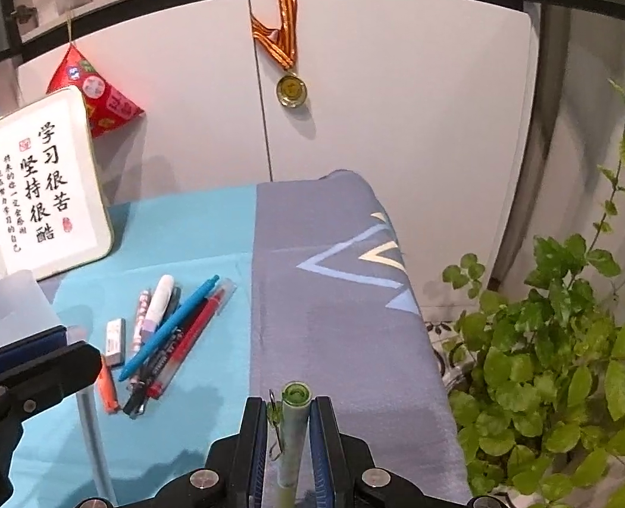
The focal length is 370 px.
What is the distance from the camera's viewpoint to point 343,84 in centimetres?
62.0

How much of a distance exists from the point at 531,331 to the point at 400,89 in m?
0.466

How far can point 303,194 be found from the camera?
0.515 meters

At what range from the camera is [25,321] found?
22.9cm

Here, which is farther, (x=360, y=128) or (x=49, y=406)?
(x=360, y=128)

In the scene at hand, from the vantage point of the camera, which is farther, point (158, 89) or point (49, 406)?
point (158, 89)

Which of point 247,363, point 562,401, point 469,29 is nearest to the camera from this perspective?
point 247,363

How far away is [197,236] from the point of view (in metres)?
0.443

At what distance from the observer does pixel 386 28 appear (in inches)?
21.77

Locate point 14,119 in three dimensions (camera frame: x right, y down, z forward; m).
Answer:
(-0.387, -0.203, 0.348)

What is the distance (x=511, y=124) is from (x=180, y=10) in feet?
2.169

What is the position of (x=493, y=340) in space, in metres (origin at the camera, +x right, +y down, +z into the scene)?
(0.229, 0.100, 0.411)

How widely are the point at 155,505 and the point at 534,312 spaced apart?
1.504ft

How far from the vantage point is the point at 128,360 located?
0.292m

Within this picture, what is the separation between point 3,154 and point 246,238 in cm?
36.3

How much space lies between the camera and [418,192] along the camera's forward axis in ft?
2.451

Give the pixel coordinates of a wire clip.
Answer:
(274,412)

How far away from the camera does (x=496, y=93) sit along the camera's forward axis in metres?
0.610
